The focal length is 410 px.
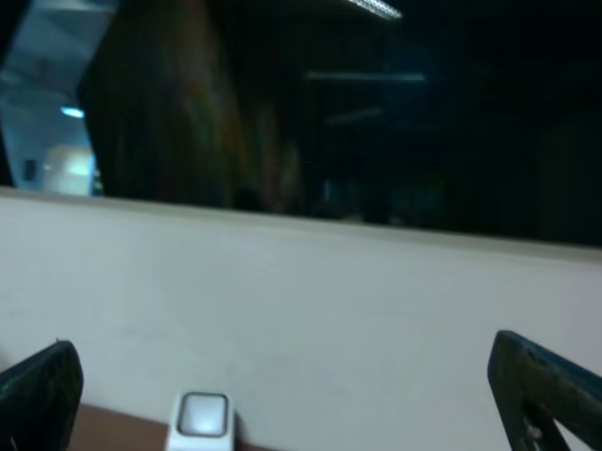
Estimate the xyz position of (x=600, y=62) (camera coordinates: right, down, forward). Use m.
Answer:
(0.419, -0.230, 0.592)

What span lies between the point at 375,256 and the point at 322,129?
0.723 feet

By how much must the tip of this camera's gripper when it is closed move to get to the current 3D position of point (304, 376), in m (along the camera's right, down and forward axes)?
(0.010, 0.206, 0.555)

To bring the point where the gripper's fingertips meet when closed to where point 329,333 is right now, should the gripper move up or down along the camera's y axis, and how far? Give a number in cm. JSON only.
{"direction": "down", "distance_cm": 13.5}

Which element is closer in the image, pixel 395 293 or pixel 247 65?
pixel 395 293

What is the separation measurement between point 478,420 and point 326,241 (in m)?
0.341

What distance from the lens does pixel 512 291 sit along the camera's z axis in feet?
1.951

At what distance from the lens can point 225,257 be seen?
2.194 ft

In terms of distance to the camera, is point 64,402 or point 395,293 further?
point 395,293

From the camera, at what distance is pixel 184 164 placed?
2.344 feet

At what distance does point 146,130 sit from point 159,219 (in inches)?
6.84

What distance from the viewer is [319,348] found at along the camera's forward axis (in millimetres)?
645

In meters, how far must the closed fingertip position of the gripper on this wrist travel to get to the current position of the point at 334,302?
0.555

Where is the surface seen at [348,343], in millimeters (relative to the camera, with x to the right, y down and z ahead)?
(72, 184, 637)

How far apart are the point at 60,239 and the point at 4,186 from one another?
21.3cm

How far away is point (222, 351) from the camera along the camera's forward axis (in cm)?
67.3

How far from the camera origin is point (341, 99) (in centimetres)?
65.8

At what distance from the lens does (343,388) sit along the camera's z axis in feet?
2.098

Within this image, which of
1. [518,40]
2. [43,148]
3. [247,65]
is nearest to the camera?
[518,40]

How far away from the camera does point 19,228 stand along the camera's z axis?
0.742 metres

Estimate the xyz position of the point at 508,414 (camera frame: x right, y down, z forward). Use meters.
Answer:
(0.045, 0.041, 0.091)

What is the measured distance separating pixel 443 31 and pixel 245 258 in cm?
46.6

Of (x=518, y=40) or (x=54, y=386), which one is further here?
(x=518, y=40)

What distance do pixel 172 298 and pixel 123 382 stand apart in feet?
0.600

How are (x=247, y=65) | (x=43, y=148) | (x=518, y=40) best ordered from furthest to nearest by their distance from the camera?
(x=43, y=148), (x=247, y=65), (x=518, y=40)

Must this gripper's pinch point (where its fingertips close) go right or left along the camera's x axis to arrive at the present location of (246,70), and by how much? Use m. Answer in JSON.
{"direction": "left", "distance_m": 0.087}

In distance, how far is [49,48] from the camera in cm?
76.7
